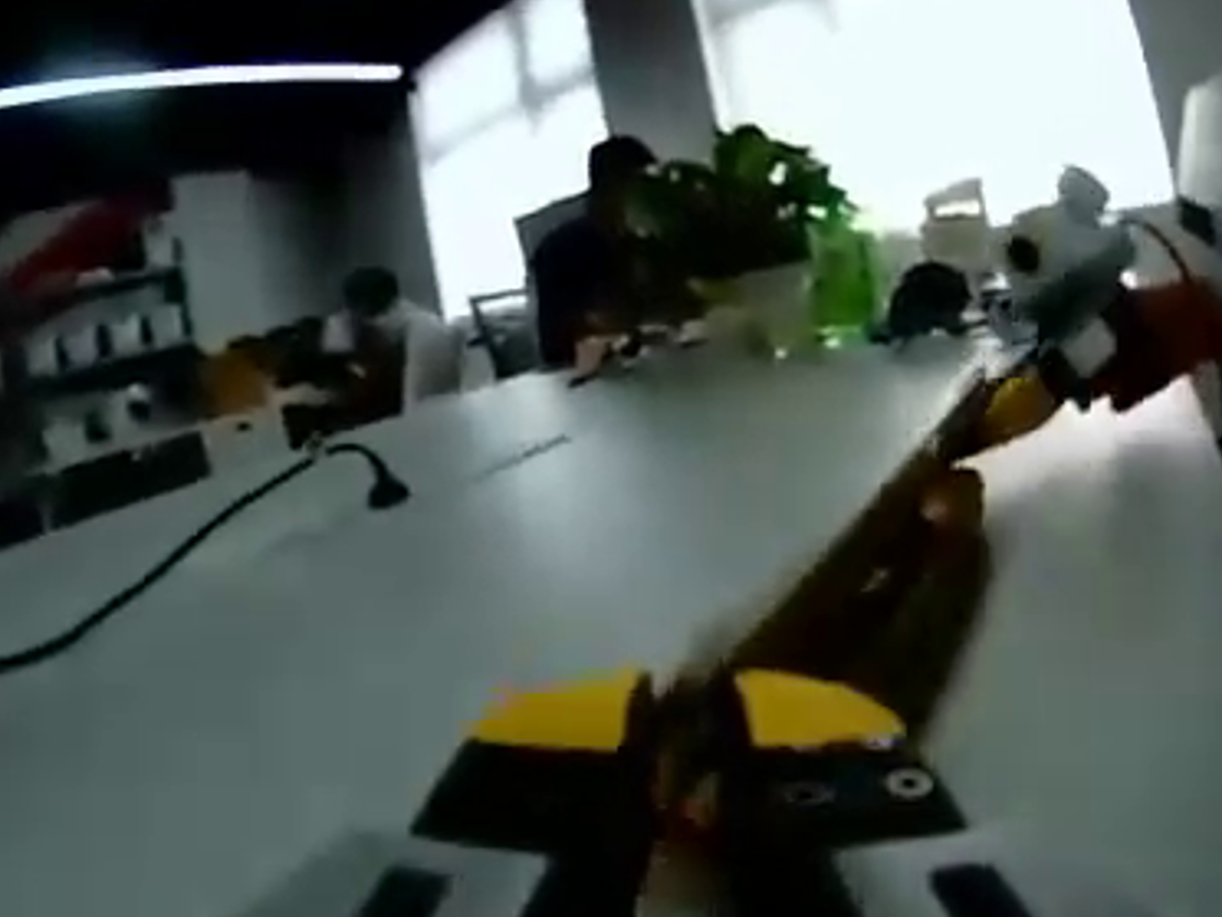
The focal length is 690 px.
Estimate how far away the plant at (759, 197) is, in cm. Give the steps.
Actual size ≈ 29.3 cm
Endpoints: (661, 247), (825, 165)
Size in pixels = √((825 − 661)² + (247 − 165)²) = 183 px
Depth = focal length × actual size / size in pixels = 690 × 29.3 / 183 = 110.5 cm
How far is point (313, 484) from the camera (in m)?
0.697
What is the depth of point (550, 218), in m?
3.062
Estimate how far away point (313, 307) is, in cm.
491.6
